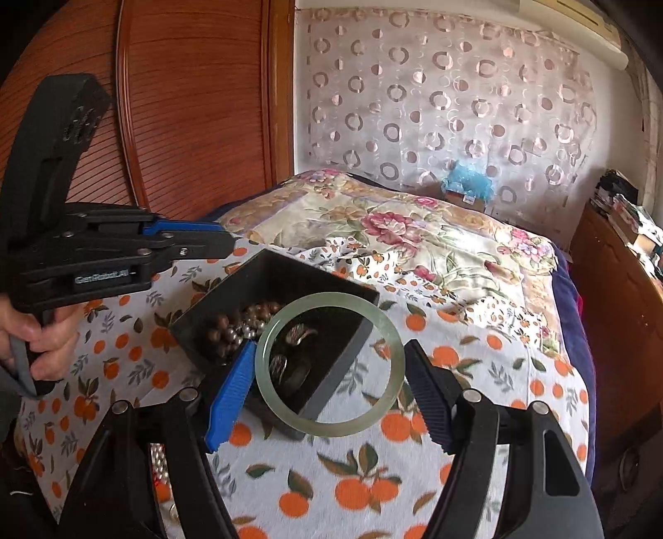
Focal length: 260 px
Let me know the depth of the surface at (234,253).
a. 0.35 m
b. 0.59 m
a.

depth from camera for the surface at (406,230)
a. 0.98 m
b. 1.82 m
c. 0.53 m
a.

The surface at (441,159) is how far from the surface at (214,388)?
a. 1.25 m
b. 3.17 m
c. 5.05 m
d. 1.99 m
d.

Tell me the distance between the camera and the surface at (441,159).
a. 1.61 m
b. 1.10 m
a.

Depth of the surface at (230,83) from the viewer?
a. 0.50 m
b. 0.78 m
b.

